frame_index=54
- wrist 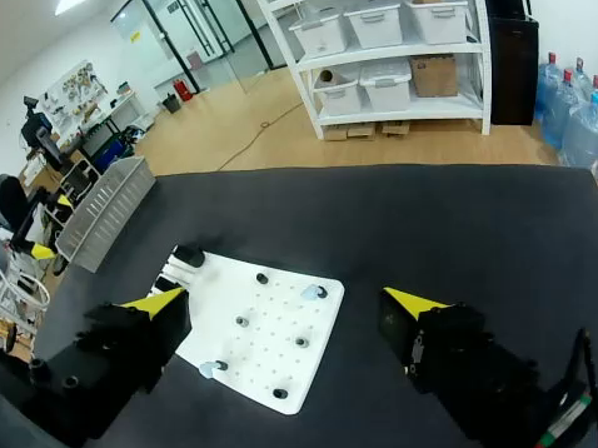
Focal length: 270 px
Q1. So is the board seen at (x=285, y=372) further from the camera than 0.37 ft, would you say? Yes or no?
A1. Yes.

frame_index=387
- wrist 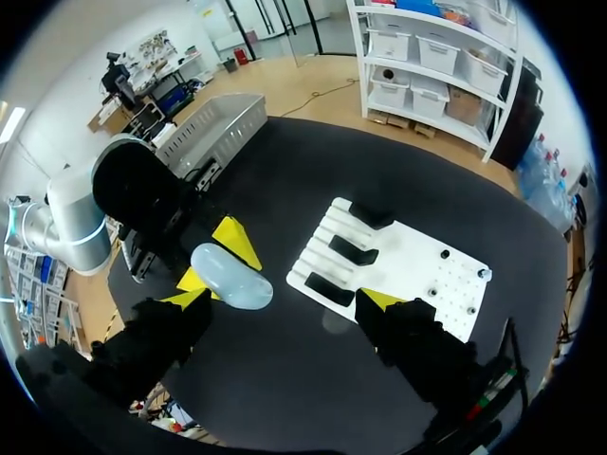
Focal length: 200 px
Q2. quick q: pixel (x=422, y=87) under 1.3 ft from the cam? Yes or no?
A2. No.

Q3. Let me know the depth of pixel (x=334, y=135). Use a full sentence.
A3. The estimated depth of pixel (x=334, y=135) from the camera is 1.3 ft.

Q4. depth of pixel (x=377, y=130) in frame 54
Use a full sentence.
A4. Seen from the camera, pixel (x=377, y=130) in frame 54 lies at a depth of 5.4 ft.

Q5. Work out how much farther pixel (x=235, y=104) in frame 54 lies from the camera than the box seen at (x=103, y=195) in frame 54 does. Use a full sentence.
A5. Seen from the camera, pixel (x=235, y=104) in frame 54 lies further off than the box seen at (x=103, y=195) in frame 54 by about 7.1 ft.

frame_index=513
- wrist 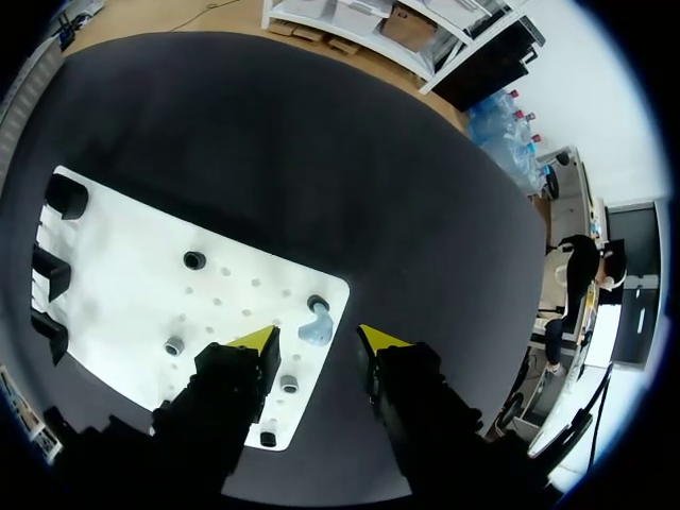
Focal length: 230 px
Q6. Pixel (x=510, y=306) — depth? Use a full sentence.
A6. In camera coordinates, pixel (x=510, y=306) has a depth of 0.7 ft.

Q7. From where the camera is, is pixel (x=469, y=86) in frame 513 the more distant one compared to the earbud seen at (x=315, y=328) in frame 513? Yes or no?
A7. Yes.

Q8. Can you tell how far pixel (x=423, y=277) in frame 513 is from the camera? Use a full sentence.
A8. The camera's distance to pixel (x=423, y=277) in frame 513 comes out to 0.6 ft.

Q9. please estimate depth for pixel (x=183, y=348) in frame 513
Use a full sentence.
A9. From the lens, pixel (x=183, y=348) in frame 513 is about 0.4 ft away.

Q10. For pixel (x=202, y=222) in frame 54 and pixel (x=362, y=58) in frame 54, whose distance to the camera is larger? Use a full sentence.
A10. Depth comparison of pixel (x=202, y=222) in frame 54 and pixel (x=362, y=58) in frame 54: the farther is pixel (x=362, y=58) in frame 54.

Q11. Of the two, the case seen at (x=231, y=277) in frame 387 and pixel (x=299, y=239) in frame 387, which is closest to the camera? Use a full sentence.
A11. Between the case seen at (x=231, y=277) in frame 387 and pixel (x=299, y=239) in frame 387, the one that comes first in depth is the case seen at (x=231, y=277) in frame 387.

